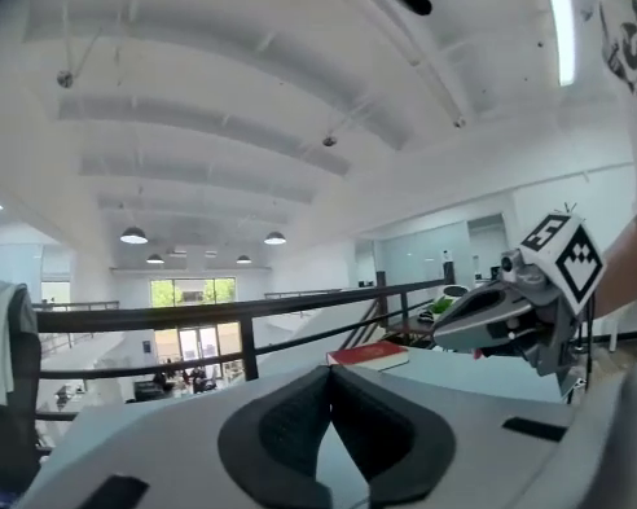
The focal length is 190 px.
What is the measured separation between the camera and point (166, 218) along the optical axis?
5025mm

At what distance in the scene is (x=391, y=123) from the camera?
3068mm

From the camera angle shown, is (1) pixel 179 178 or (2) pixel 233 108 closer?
(2) pixel 233 108

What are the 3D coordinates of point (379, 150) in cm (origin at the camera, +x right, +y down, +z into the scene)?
(128.6, -224.0, 383.6)

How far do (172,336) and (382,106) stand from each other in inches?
314.95

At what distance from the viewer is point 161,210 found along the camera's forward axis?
422.3 cm

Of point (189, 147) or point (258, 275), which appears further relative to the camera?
point (258, 275)

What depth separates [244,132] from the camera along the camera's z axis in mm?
3162

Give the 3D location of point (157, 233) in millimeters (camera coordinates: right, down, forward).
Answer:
(-4788, -698, 4924)

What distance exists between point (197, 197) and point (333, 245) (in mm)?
3803

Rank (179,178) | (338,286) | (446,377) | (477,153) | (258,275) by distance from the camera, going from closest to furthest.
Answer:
1. (446,377)
2. (477,153)
3. (179,178)
4. (338,286)
5. (258,275)

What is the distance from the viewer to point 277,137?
3.520 metres

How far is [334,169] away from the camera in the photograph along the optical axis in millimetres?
4490

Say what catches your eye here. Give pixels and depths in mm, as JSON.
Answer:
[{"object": "red book", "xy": [369, 356], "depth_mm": 628}]

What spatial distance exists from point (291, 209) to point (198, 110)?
393.5cm

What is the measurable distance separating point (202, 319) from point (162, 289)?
631.2 centimetres

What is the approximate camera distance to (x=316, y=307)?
3.569 ft

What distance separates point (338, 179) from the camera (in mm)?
5036
